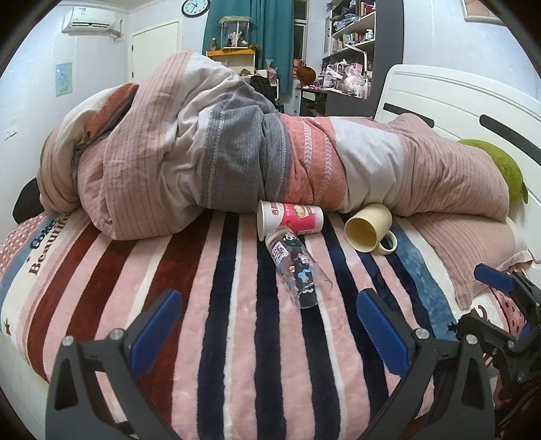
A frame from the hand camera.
the spot at pixel 353,208 distance to camera: 444 mm
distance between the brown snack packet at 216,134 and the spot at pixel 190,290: not in the image
pixel of the striped blanket: 236,338
